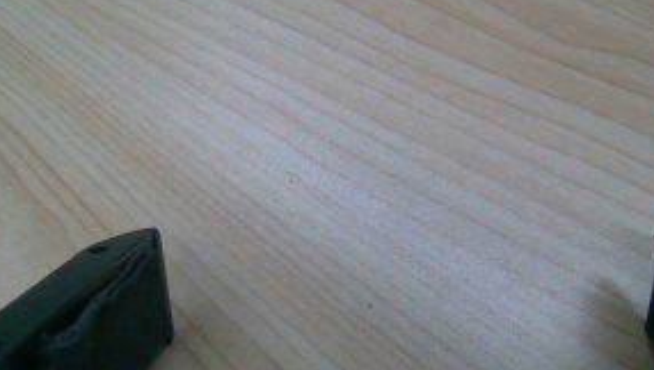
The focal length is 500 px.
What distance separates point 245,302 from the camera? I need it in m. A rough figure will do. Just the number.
0.11
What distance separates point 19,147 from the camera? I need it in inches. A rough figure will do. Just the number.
5
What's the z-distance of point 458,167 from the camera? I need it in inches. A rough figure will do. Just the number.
5
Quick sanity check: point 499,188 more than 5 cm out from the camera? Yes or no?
Yes.
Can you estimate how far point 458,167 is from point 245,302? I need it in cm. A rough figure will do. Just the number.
6
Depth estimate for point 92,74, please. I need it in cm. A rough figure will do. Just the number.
14
